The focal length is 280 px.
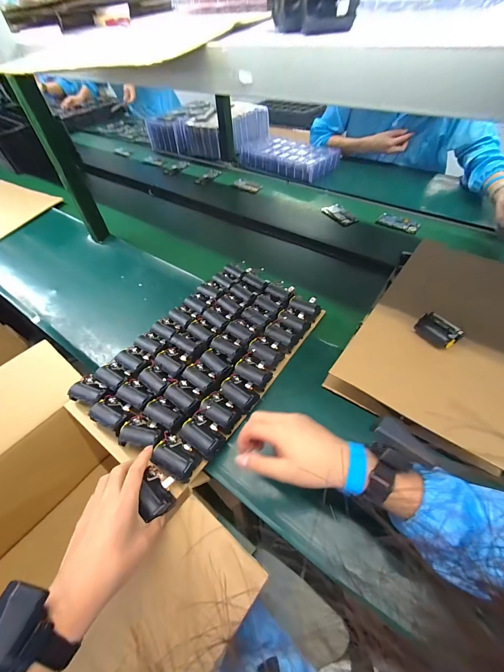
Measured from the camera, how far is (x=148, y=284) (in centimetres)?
79.1

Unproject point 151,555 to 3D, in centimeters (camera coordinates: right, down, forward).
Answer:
(-13.9, 30.4, 37.8)

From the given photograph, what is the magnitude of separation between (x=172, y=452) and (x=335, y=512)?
27.2cm

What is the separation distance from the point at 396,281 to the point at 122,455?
830 mm

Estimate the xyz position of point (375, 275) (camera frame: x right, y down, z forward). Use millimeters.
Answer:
(344, -167, 792)

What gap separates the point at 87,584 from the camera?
0.915 feet

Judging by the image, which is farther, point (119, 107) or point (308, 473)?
point (119, 107)

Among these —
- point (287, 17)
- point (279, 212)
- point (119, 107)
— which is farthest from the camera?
point (119, 107)

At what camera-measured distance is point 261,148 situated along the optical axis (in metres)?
1.213

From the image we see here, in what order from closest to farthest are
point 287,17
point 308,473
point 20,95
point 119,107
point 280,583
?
point 308,473, point 287,17, point 280,583, point 20,95, point 119,107

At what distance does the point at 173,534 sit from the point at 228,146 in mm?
1347

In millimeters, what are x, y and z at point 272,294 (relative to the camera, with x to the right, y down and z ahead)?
(48, -96, 677)

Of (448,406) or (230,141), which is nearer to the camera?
(448,406)

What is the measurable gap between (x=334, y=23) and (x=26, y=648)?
75.2 cm

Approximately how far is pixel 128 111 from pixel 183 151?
77.7 cm

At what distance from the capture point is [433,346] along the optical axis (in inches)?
20.79

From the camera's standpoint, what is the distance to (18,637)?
229 millimetres

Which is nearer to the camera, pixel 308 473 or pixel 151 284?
pixel 308 473

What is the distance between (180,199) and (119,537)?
3.604 ft

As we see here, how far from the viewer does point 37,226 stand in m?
1.071

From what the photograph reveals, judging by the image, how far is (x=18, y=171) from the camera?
4.239ft

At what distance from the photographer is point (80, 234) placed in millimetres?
1017

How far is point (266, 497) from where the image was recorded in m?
0.452
